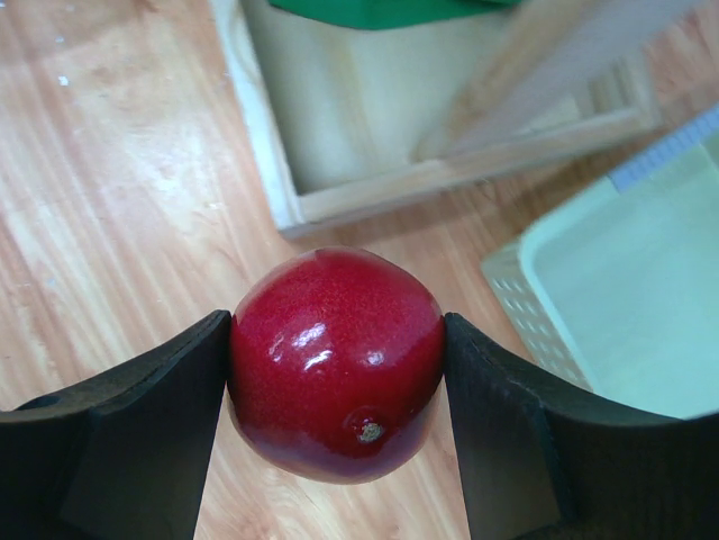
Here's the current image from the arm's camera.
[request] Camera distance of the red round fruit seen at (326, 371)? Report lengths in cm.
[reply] 11.4 cm
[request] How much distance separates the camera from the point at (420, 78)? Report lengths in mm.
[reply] 292 mm
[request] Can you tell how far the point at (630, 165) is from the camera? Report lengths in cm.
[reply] 22.0 cm
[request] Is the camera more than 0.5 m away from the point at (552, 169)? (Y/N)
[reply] N
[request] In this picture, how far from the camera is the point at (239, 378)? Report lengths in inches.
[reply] 5.0 in
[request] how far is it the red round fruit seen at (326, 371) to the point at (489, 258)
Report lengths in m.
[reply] 0.182 m
